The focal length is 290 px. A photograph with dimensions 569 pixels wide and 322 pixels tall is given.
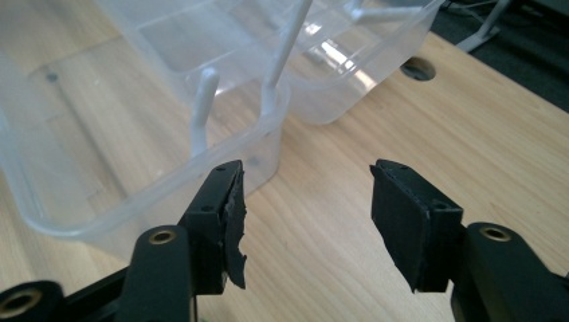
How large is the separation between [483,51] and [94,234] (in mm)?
1805

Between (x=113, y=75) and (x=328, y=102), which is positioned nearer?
(x=328, y=102)

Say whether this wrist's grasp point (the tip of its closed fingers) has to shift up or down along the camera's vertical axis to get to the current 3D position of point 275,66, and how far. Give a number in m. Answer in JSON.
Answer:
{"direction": "up", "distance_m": 0.072}

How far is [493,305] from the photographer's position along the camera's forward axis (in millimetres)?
52

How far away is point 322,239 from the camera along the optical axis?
0.27 metres

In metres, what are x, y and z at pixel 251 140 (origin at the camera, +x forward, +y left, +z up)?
(0.207, 0.023, 0.015)

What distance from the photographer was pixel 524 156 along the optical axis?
1.066 feet

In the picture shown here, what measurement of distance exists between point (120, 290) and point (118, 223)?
0.403ft

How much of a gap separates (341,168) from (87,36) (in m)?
0.39

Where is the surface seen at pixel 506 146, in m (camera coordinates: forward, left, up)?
(0.331, -0.254, 0.016)

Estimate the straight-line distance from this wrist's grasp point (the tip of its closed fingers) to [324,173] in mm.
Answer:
193

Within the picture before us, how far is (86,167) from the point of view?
0.29m

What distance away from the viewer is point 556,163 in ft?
1.05

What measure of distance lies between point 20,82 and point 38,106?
0.05 m

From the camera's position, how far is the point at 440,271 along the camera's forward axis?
72mm

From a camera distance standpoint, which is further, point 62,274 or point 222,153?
point 62,274

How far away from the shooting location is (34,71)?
36.3 centimetres

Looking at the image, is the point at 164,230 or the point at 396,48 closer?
the point at 164,230

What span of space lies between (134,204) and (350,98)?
23.5cm

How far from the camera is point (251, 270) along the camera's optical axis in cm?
25.0

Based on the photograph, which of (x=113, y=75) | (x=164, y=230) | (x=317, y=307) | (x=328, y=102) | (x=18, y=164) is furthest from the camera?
(x=113, y=75)

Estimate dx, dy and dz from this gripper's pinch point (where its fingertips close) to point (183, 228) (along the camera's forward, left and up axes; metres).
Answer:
(-0.043, 0.033, -0.010)

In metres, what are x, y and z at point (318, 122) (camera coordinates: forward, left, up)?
(0.331, -0.039, 0.043)

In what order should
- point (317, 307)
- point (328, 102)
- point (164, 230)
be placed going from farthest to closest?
1. point (328, 102)
2. point (317, 307)
3. point (164, 230)

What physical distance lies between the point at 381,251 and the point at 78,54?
1.443 feet

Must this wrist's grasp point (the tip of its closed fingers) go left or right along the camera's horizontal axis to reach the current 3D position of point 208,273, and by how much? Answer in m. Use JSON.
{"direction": "left", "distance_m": 0.028}

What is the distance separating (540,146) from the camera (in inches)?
13.09
